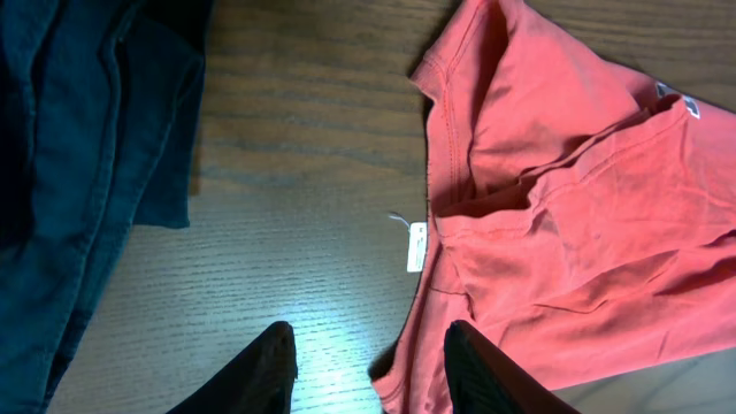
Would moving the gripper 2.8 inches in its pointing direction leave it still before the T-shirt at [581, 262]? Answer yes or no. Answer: yes
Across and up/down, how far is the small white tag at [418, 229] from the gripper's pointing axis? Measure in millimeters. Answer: It's 30 millimeters to the right and 44 millimeters down.
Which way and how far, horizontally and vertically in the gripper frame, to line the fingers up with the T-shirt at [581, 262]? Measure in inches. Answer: The in-plane displacement from the gripper axis to the T-shirt at [581, 262] amounts to 6.1 inches to the right and 3.3 inches down.
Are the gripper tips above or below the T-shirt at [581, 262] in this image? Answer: In the image, the gripper tips are below the T-shirt at [581, 262].
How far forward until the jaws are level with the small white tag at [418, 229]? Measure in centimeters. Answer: About 13.6 centimeters along the axis.
